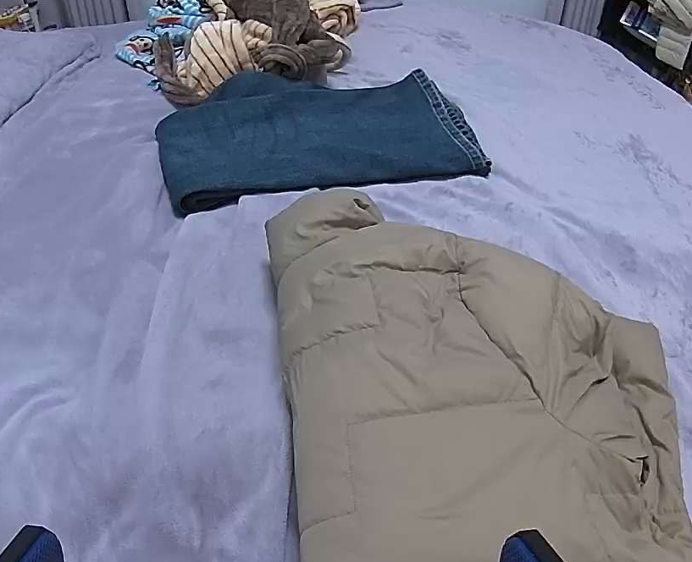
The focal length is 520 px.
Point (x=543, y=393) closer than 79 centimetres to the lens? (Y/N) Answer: Y
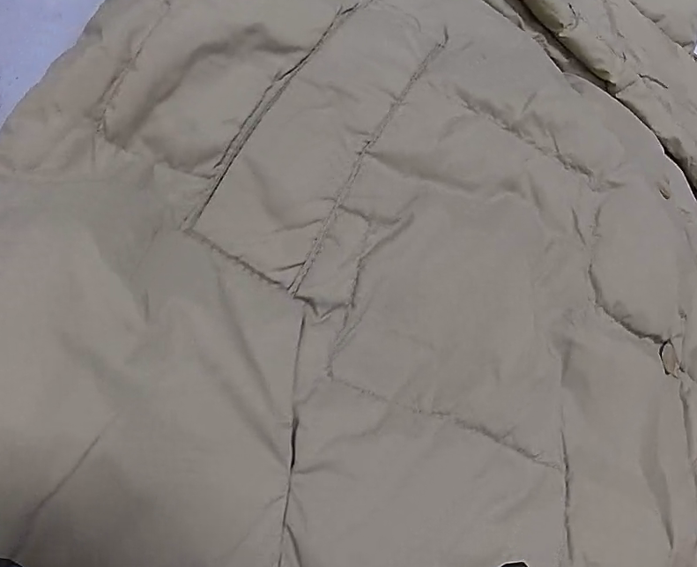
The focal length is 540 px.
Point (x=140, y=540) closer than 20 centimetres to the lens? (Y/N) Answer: Y
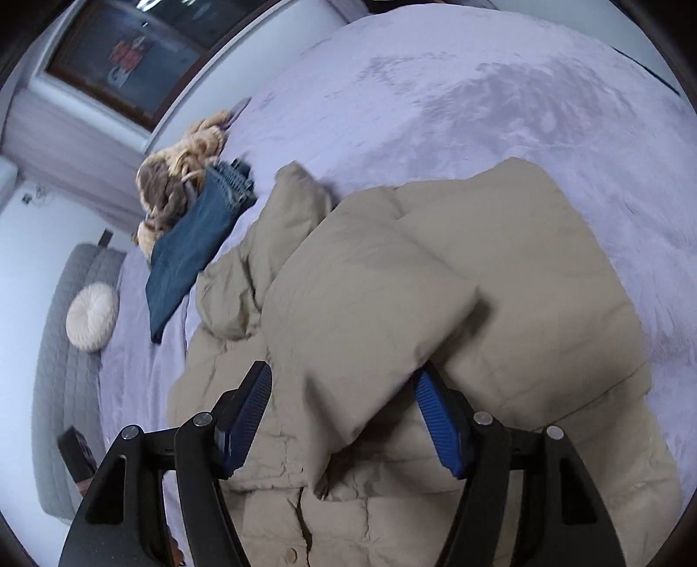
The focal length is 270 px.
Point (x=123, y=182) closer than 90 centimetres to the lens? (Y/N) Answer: N
